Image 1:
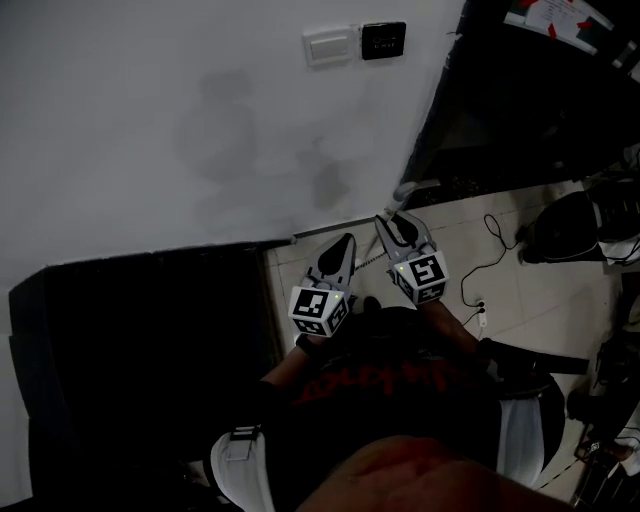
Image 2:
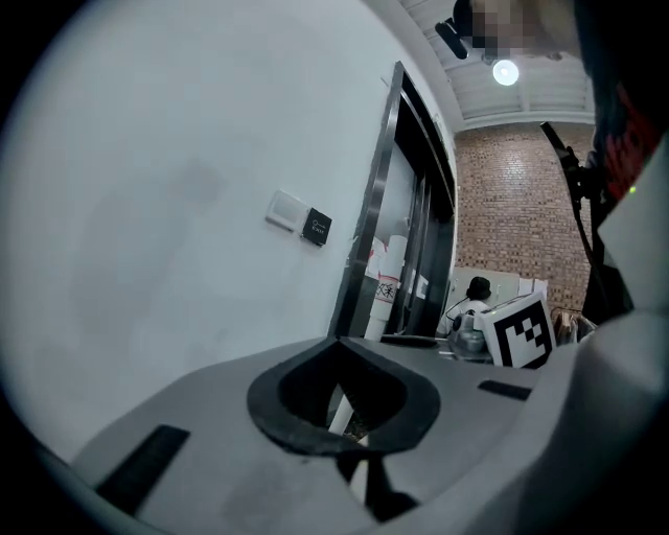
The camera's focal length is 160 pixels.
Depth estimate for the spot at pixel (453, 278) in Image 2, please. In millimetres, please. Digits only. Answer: 2525
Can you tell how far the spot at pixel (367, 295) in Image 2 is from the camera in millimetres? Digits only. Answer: 1053
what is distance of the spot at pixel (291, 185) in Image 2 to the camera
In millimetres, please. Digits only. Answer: 395
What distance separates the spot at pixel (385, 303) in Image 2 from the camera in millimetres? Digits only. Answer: 177
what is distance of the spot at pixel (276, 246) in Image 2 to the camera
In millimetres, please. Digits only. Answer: 391
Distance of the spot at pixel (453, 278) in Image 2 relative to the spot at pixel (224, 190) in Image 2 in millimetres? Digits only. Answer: 3308
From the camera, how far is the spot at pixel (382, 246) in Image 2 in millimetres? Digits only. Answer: 1121
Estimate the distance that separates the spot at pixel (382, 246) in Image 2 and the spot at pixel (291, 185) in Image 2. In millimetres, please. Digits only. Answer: 860
